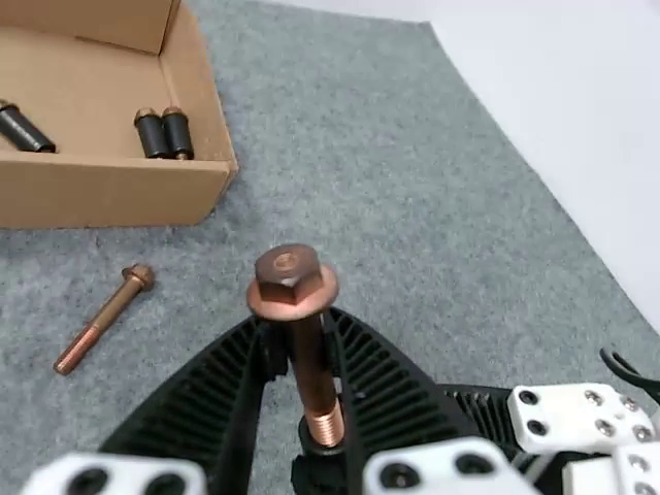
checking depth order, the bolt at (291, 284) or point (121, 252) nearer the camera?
The bolt at (291, 284), I think.
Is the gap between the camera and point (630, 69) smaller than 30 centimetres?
no
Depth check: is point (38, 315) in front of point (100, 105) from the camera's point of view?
yes
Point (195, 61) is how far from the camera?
Estimated at 36.5 centimetres.
